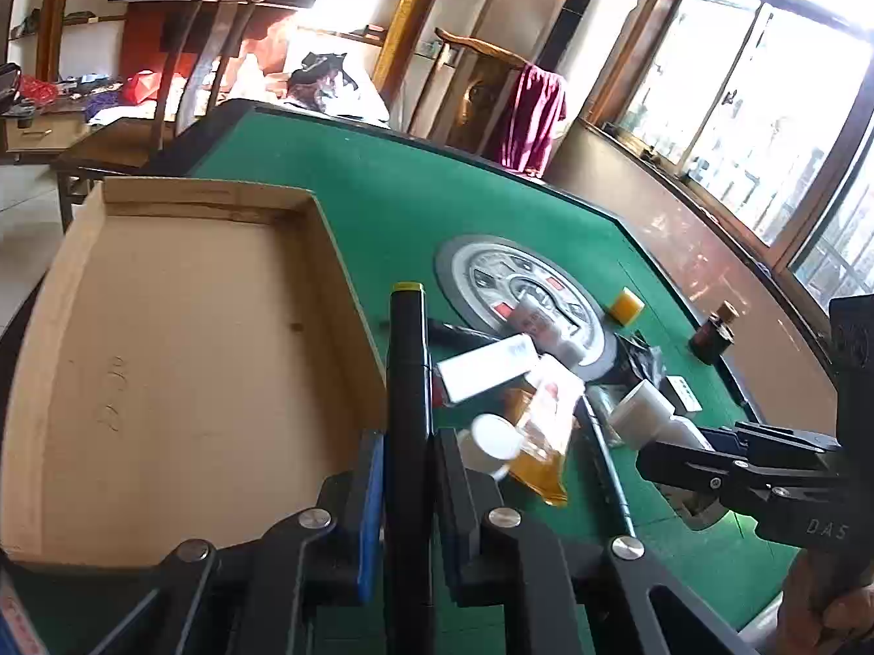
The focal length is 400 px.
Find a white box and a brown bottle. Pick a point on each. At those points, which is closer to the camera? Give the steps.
White box: at (485, 364), depth: about 27.5 cm
Brown bottle: at (717, 331), depth: about 47.8 cm
Compare the depths: 27.5 < 47.8
Closer: white box
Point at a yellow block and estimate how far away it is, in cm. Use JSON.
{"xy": [623, 306], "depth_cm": 44.9}
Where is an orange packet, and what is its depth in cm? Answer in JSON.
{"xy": [540, 439], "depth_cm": 24.0}
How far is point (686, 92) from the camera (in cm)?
132.5
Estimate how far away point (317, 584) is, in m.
0.065
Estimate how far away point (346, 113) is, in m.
1.671
